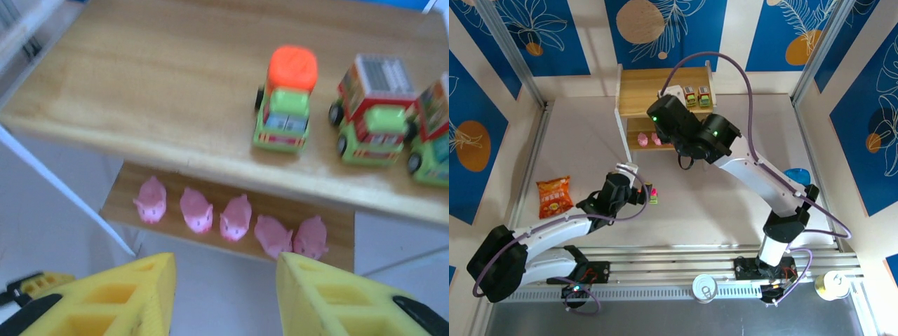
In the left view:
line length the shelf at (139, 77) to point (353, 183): 14.8 centimetres
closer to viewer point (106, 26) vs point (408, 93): Point (408, 93)
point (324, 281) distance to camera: 7.1 centimetres
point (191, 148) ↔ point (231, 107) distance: 3.9 centimetres
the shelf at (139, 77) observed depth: 18.3 centimetres
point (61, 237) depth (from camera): 45.7 centimetres
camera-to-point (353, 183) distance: 15.0 centimetres
